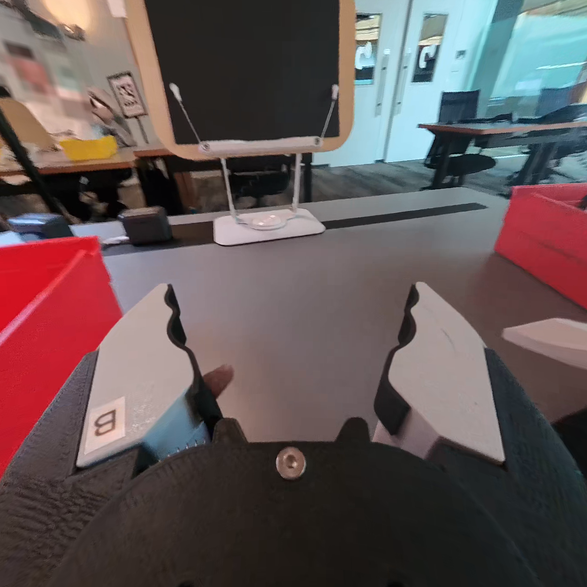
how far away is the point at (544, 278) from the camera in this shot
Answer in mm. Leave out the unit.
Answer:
345
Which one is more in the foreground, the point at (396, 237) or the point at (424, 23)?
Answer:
point at (396, 237)
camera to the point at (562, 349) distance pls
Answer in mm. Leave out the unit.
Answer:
119
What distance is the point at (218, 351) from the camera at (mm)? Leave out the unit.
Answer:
264
